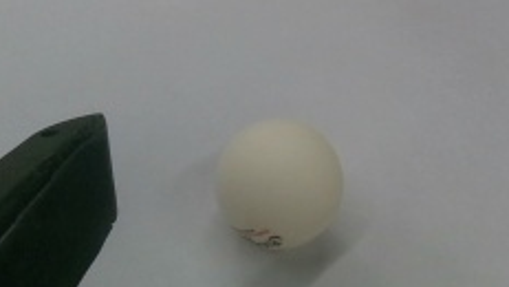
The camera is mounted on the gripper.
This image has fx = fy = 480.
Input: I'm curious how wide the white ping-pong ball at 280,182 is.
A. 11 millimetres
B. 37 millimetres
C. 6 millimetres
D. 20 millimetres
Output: B. 37 millimetres
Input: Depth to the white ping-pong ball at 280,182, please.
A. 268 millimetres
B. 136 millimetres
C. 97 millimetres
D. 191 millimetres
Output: B. 136 millimetres
